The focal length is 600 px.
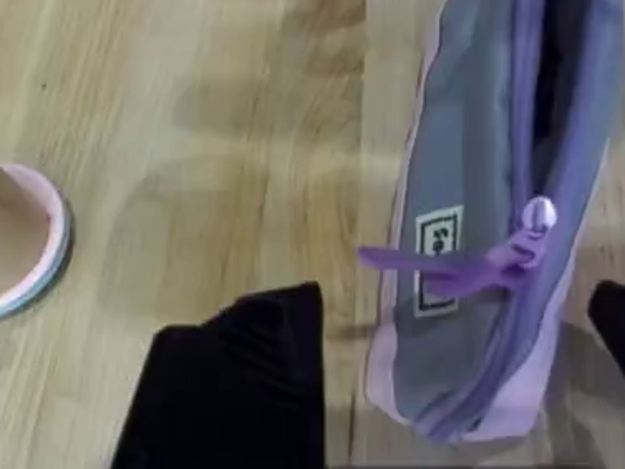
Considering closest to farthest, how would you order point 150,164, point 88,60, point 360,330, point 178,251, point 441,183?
point 441,183 < point 360,330 < point 178,251 < point 150,164 < point 88,60

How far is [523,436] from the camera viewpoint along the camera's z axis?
9.55 inches

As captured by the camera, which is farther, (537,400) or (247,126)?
(247,126)

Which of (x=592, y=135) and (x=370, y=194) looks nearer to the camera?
(x=592, y=135)

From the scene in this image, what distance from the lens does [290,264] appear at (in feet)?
0.93

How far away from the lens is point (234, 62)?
33.7cm

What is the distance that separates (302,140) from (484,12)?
0.12m

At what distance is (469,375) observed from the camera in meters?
0.19

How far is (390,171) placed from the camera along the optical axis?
11.80 inches

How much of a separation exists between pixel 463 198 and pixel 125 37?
237mm

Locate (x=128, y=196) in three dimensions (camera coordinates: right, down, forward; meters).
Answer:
(-0.093, -0.019, 0.307)

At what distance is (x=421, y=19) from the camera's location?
338 mm

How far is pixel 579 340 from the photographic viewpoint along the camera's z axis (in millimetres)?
257

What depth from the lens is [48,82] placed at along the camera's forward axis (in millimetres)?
343

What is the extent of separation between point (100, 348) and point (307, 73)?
17.6cm

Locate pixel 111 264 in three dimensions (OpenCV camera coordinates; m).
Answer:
(-0.097, 0.014, 0.292)

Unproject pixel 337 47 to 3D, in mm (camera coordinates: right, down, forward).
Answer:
(14, -103, 335)

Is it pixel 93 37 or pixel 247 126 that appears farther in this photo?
pixel 93 37

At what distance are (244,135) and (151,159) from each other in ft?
0.16

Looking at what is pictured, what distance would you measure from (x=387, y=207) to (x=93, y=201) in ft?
0.48

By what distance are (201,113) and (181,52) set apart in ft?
0.15

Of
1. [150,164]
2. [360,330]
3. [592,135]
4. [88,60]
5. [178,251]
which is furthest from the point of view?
[88,60]

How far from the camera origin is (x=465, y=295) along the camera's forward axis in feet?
0.62
